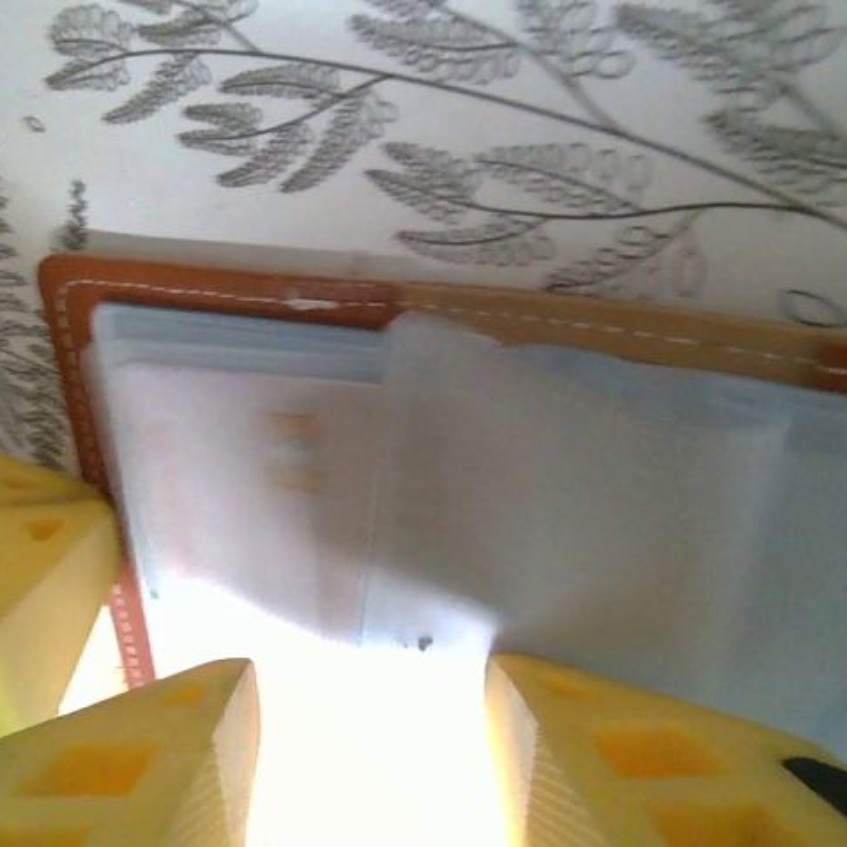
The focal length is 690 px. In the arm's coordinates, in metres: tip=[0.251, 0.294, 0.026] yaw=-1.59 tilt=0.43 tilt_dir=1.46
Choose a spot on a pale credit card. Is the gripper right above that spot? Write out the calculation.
Pale credit card: pixel (266, 487)
Going straight down, the gripper lands at: (398, 649)
Offset right in the image ≈ -0.020 m
Offset up in the image ≈ 0.023 m
Image right, in the arm's axes = (cos(yaw), sin(yaw)) = (cos(-1.59), sin(-1.59)) = (-0.019, -1.000)
Image up, in the arm's axes = (-sin(yaw), cos(yaw)) = (1.000, -0.019)
Move = offset right × image right + offset up × image up = -0.020 × (-0.019, -1.000) + 0.023 × (1.000, -0.019) = (0.023, 0.020) m
Target = tip + move = (0.251, 0.294) + (0.023, 0.020) = (0.274, 0.314) m
Distance to move = √(0.023² + 0.020²) = 0.030 m
Lined up (within 0.02 m)? 0.030 ≥ 0.02, so no
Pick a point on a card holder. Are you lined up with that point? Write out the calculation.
Card holder: pixel (76, 381)
Going straight down, the gripper lands at: (398, 649)
Offset right in the image ≈ -0.059 m
Offset up in the image ≈ 0.033 m
Image right, in the arm's axes = (cos(yaw), sin(yaw)) = (cos(-1.59), sin(-1.59)) = (-0.019, -1.000)
Image up, in the arm's axes = (-sin(yaw), cos(yaw)) = (1.000, -0.019)
Move = offset right × image right + offset up × image up = -0.059 × (-0.019, -1.000) + 0.033 × (1.000, -0.019) = (0.034, 0.058) m
Target = tip + move = (0.251, 0.294) + (0.034, 0.058) = (0.285, 0.352) m
Distance to move = √(0.034² + 0.058²) = 0.067 m
Lined up (within 0.02 m)? 0.067 ≥ 0.02, so no
